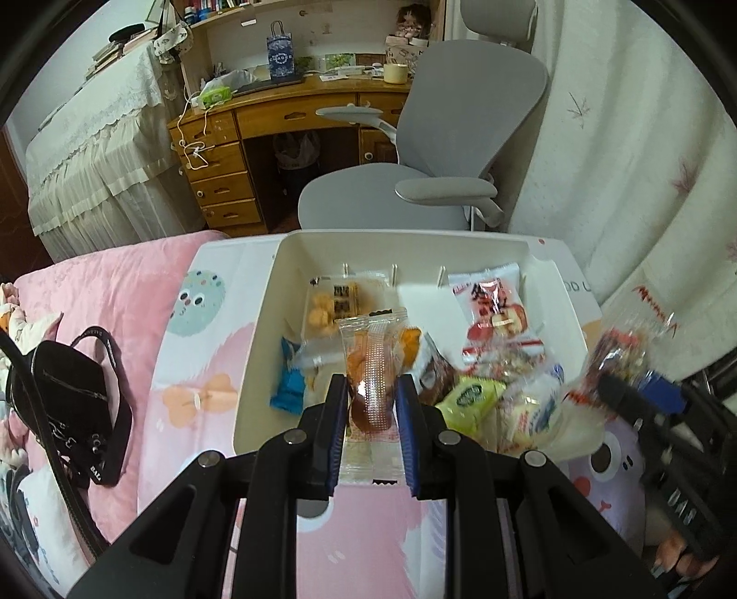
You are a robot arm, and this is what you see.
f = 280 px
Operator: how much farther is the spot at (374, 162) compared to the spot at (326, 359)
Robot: 31.2 inches.
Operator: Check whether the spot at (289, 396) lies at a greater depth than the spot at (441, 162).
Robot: No.
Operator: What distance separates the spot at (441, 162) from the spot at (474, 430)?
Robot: 27.6 inches.
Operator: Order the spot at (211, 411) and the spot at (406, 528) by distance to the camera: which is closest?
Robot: The spot at (406, 528).
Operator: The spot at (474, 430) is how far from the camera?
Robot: 8.2 inches.
